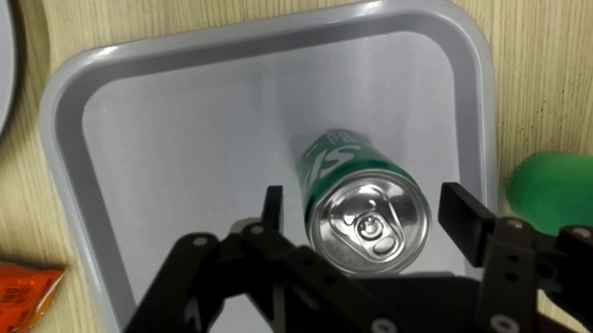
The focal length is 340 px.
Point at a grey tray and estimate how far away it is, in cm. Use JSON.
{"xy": [184, 114], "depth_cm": 24.0}
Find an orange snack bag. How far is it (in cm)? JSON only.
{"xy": [28, 285], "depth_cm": 24.5}
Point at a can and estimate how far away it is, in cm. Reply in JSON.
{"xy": [365, 204], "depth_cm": 14.4}
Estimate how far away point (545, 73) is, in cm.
24.0
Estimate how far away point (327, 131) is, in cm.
24.4
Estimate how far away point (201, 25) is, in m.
0.230
